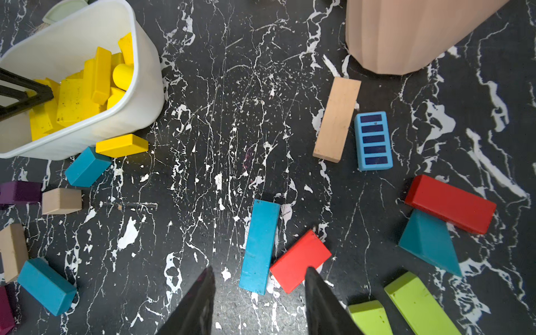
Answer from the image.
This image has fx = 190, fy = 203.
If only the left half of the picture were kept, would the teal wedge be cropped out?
Yes
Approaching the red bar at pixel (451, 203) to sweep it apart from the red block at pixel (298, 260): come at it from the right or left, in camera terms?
Left
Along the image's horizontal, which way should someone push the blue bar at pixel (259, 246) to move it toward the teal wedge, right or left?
Right
